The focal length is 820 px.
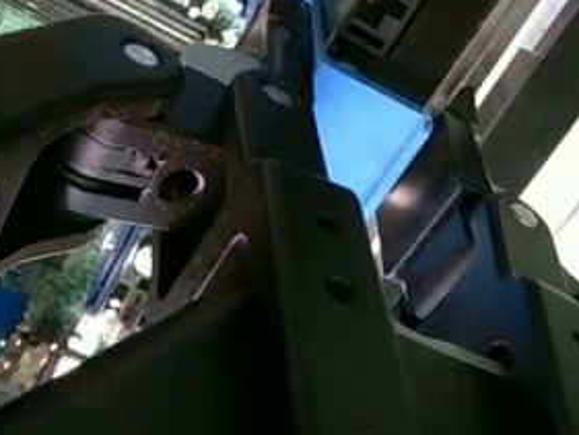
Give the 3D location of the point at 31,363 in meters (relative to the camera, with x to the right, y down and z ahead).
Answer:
(-0.141, 0.079, 0.460)

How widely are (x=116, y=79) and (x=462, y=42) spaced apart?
7.3 centimetres

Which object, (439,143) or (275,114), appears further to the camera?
(439,143)

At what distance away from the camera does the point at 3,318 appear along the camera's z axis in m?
0.464

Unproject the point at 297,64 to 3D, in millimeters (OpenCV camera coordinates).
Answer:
(1, -25, 133)

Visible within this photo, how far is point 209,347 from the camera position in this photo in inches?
3.09

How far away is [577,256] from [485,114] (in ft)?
0.830

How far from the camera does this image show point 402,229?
0.465ft

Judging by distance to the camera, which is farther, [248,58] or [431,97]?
[431,97]

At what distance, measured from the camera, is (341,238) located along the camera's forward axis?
3.51 inches

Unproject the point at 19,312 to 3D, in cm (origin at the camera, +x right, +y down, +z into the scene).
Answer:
(-15.1, 5.2, 46.8)

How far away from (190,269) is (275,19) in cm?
6.5

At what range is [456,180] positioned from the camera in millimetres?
132

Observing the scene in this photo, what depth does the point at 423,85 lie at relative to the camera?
5.93 inches

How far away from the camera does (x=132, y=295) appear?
458 mm

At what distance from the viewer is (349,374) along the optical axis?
2.89 inches

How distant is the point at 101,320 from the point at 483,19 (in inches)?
14.47

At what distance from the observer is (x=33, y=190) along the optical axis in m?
0.102

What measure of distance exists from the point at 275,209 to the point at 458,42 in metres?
0.075

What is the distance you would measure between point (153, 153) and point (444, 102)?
0.221 ft

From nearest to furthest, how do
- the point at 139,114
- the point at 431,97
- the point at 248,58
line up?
the point at 139,114 < the point at 248,58 < the point at 431,97

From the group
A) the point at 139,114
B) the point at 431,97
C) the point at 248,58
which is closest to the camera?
the point at 139,114
